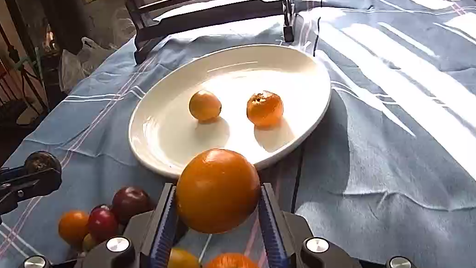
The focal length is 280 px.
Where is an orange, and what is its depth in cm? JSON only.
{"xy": [218, 187], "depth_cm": 11.2}
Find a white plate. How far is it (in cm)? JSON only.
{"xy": [164, 135], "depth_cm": 36.1}
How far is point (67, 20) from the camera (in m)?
1.475
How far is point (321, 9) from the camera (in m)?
0.563
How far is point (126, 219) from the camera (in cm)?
24.9
